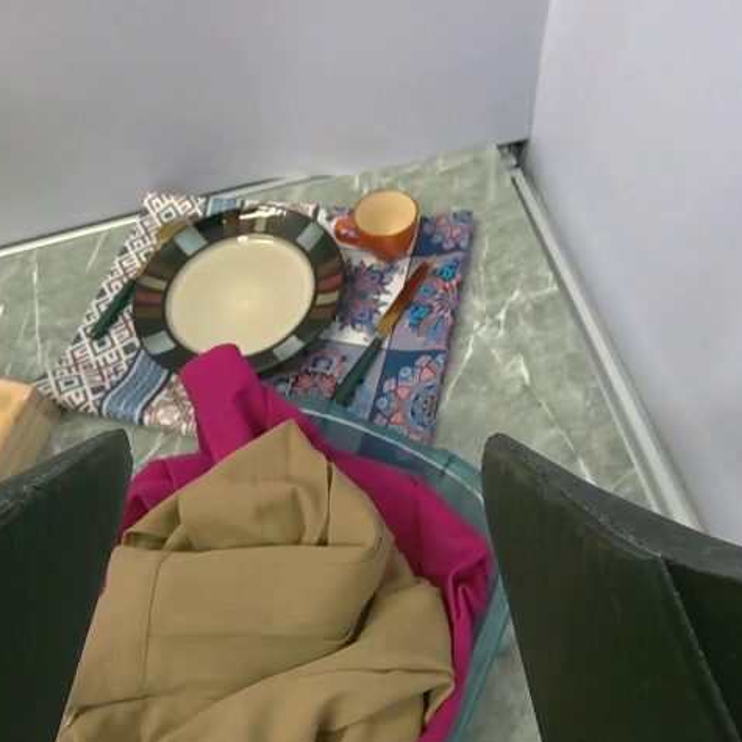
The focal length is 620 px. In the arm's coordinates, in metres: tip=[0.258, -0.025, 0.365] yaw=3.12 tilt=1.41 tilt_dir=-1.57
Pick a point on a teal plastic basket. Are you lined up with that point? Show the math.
Teal plastic basket: at (455, 480)
Spot straight below the gripper: (396, 618)
Gap right in the image: about 0.044 m
Gap up in the image: about 0.095 m
Image right, in the arm's axes = (cos(yaw), sin(yaw)) = (cos(3.12), sin(3.12)) = (-1.000, 0.022)
Image up, in the arm's axes = (-sin(yaw), cos(yaw)) = (-0.022, -1.000)
Move = gap right * image right + gap up * image up = 0.044 * (-1.000, 0.022) + 0.095 * (-0.022, -1.000) = (-0.046, -0.094) m
New position = tip + move = (0.258, -0.025) + (-0.046, -0.094) = (0.212, -0.119) m
Distance to move = sqrt((-0.046)^2 + (-0.094)^2) = 0.105 m
Lined up (within 0.02 m)? 0.105 >= 0.02, so no
